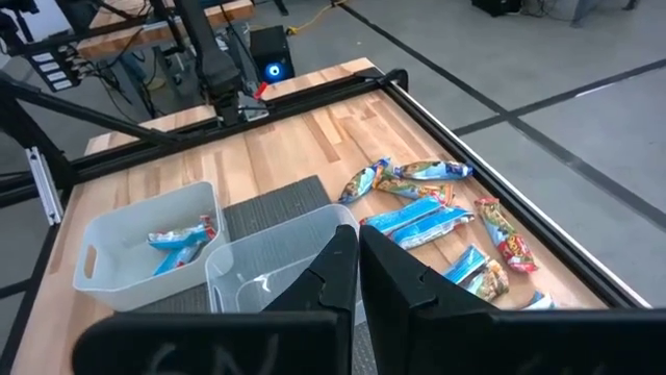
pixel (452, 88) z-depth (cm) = 241.1
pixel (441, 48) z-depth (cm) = 288.5
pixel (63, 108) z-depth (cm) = 62.3
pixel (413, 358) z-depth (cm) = 6.1
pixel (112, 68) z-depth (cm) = 158.5
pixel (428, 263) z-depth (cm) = 47.0
